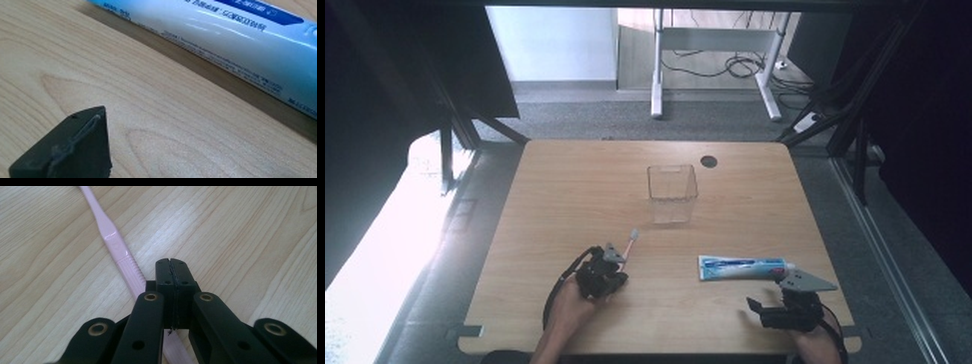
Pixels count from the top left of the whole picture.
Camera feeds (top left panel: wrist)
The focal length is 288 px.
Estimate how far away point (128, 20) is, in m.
0.161
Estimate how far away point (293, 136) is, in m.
0.133
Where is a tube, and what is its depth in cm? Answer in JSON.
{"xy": [270, 45], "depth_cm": 12.3}
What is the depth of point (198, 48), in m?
0.142
